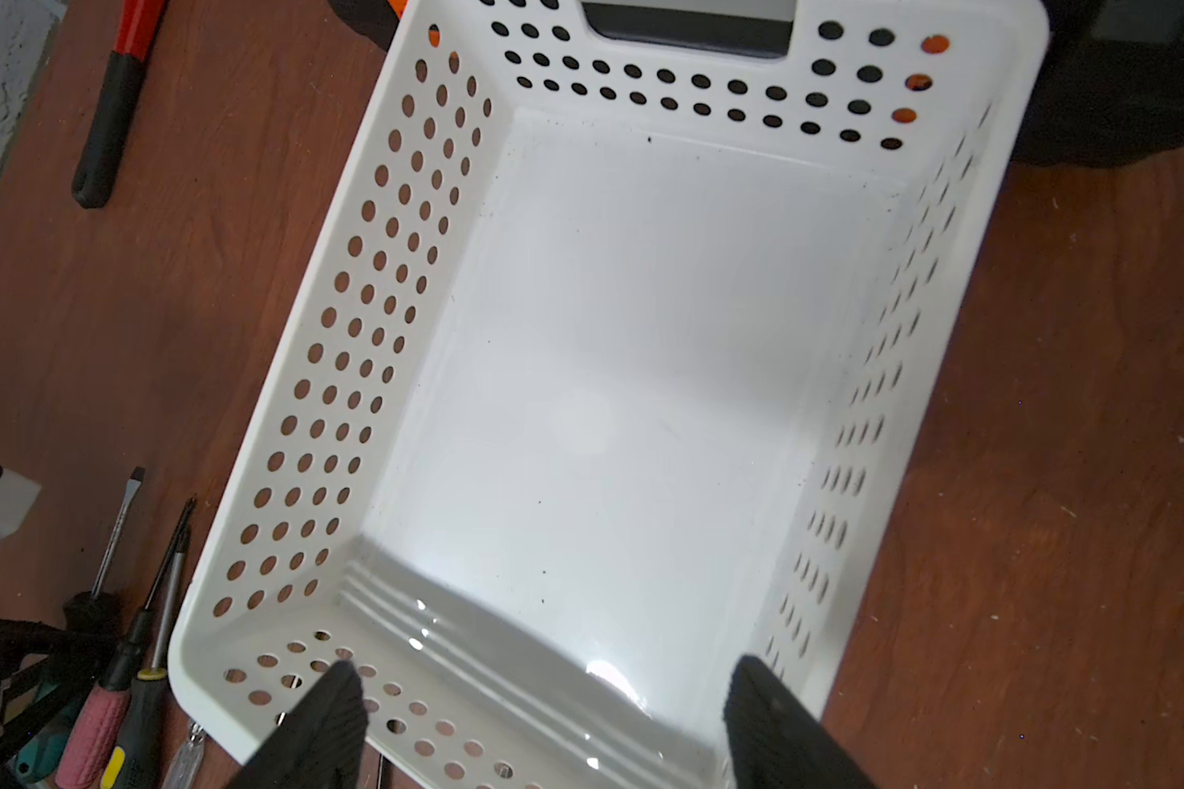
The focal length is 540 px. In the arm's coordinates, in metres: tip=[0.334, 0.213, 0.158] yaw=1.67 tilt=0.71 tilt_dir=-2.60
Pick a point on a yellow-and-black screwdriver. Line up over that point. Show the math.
Yellow-and-black screwdriver: at (128, 778)
Where the gripper would land: (660, 567)
Offset right in the image ≈ -0.286 m
Offset up in the image ≈ -0.115 m
Image right, in the arm's axes = (cos(yaw), sin(yaw)) = (cos(1.67), sin(1.67)) = (-0.099, 0.995)
Image up, in the arm's axes = (-sin(yaw), cos(yaw)) = (-0.995, -0.099)
Move = offset right × image right + offset up × image up = -0.286 × (-0.099, 0.995) + (-0.115) × (-0.995, -0.099) = (0.143, -0.273) m
Goal = tip + move = (0.334, 0.213) + (0.143, -0.273) = (0.477, -0.060) m
Distance to move = √(0.143² + (-0.273)²) = 0.308 m
Lined up before moving (within 0.02 m)? 0.308 ≥ 0.02, so no
